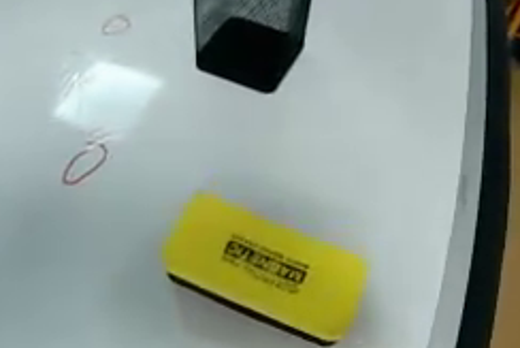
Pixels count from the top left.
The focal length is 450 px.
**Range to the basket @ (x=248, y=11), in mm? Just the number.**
281

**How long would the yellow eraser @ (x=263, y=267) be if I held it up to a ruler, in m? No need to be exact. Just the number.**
0.11

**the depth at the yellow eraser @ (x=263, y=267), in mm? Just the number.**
240

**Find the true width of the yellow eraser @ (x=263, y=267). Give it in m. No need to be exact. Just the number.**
0.05

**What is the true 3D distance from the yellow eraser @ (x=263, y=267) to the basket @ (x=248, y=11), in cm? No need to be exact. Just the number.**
17

